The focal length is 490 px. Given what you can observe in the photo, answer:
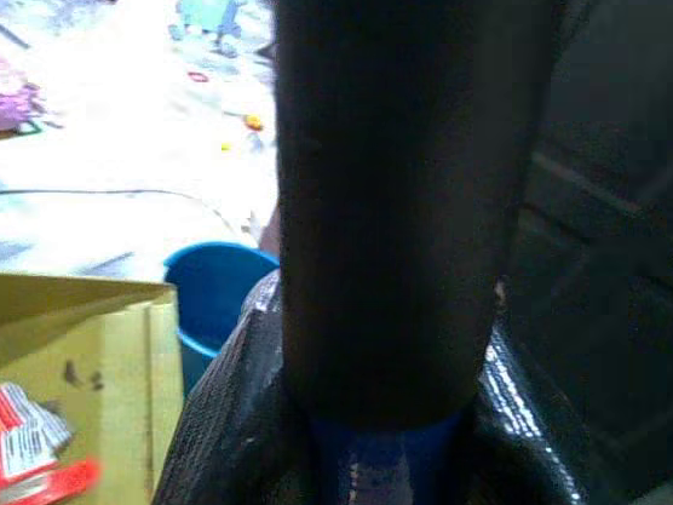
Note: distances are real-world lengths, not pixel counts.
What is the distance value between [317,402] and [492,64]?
0.046 metres

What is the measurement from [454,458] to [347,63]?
2.05 inches

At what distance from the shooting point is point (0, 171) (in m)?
1.131

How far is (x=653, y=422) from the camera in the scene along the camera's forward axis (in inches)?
37.76

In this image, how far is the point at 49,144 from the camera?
1.267 m

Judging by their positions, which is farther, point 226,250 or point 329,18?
point 226,250

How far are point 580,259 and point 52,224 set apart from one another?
1.077 meters

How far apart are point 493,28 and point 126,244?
117.0cm

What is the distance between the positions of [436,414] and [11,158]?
4.607ft

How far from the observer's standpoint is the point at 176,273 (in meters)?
0.825

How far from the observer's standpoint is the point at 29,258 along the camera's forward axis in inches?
38.78

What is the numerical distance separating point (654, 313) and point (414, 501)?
0.972 metres

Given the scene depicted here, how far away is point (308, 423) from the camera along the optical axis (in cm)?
6.2

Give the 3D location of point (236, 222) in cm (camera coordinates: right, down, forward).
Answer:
(-27.1, -8.2, 132.4)

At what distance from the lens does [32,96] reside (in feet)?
4.143

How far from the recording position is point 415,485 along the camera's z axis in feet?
0.220

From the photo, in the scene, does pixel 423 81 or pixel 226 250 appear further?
pixel 226 250

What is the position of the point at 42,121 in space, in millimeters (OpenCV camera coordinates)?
(-810, -361, 1328)

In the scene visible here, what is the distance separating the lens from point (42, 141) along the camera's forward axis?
4.161 ft

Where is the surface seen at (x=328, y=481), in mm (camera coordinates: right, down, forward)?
(-1, 31, 67)
